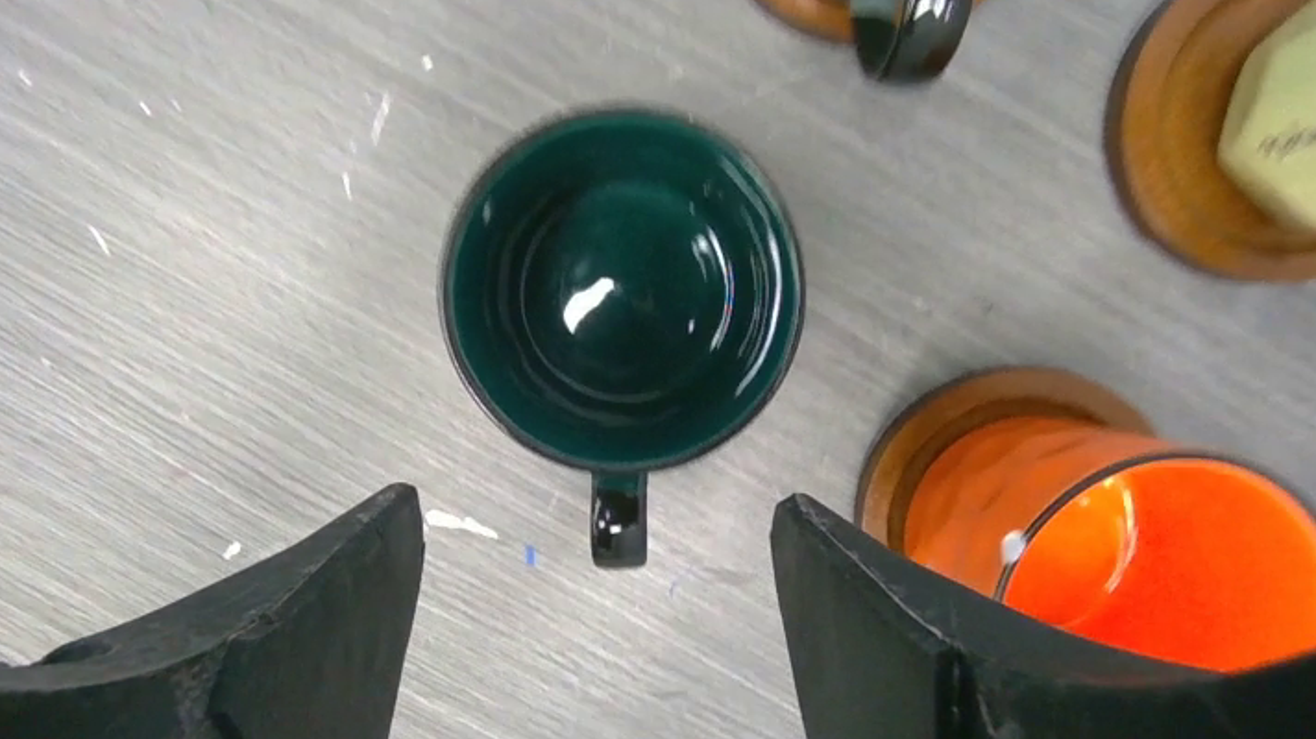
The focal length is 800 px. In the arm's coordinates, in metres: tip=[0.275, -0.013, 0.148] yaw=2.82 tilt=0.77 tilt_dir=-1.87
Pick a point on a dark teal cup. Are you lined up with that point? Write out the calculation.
Dark teal cup: pixel (607, 396)
Where the gripper would land if lowered straight down: (601, 467)
Error right in the picture ≈ 0.001 m
Error up in the picture ≈ 0.014 m
Picture right, in the arm's axes = (cos(yaw), sin(yaw)) = (cos(2.82), sin(2.82)) = (-0.949, 0.316)
Picture up, in the arm's axes = (-sin(yaw), cos(yaw)) = (-0.316, -0.949)
Move = error right · picture right + error up · picture up = 0.001 · (-0.949, 0.316) + 0.014 · (-0.316, -0.949) = (-0.005, -0.013) m
Goal = tip + move = (0.275, -0.013) + (-0.005, -0.013) = (0.270, -0.026) m
Distance to move = √((-0.005)² + (-0.013)²) = 0.014 m
Lined up (within 0.02 m)? 0.014 < 0.02, so yes
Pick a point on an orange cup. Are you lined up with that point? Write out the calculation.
Orange cup: pixel (1135, 540)
Where the gripper would land if lowered straight down: (601, 467)
Error right in the picture ≈ 0.181 m
Error up in the picture ≈ -0.039 m
Picture right, in the arm's axes = (cos(yaw), sin(yaw)) = (cos(2.82), sin(2.82)) = (-0.949, 0.316)
Picture up, in the arm's axes = (-sin(yaw), cos(yaw)) = (-0.316, -0.949)
Move = error right · picture right + error up · picture up = 0.181 · (-0.949, 0.316) + (-0.039) · (-0.316, -0.949) = (-0.159, 0.094) m
Goal = tip + move = (0.275, -0.013) + (-0.159, 0.094) = (0.116, 0.081) m
Distance to move = √((-0.159)² + 0.094²) = 0.185 m
Lined up (within 0.02 m)? 0.185 ≥ 0.02, so no
